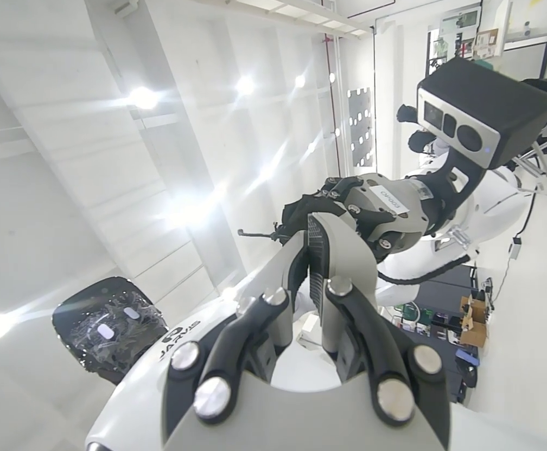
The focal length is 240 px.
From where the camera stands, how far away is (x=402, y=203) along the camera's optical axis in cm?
19.0

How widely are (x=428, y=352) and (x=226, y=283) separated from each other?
17.613ft

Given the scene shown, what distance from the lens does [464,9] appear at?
420.5cm

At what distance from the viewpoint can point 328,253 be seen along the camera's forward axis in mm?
96

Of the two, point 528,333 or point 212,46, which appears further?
point 212,46

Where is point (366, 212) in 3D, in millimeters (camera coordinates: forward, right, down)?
(174, 70, -9)

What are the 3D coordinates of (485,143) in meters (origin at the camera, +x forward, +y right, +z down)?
(0.119, 0.119, -0.046)

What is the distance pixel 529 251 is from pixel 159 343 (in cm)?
327.9

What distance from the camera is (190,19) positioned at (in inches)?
146.80

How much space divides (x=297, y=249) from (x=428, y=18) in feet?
22.844

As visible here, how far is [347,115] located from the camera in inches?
244.35

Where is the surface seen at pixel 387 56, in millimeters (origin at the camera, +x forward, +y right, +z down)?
(5282, 2656, -3908)

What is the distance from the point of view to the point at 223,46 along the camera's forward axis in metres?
4.081

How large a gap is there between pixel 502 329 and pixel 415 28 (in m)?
5.911

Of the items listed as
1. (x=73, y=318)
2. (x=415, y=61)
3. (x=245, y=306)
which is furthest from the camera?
(x=415, y=61)

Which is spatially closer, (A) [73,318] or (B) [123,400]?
(B) [123,400]

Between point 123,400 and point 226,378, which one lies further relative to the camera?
point 123,400

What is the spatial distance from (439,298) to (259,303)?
4846 mm

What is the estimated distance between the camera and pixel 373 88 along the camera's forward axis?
18.704 feet

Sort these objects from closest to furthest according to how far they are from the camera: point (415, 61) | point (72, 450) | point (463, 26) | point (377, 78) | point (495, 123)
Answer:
point (495, 123), point (72, 450), point (463, 26), point (415, 61), point (377, 78)

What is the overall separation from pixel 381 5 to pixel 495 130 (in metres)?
7.087

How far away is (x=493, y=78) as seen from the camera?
0.390ft

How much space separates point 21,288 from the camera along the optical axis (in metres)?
3.420
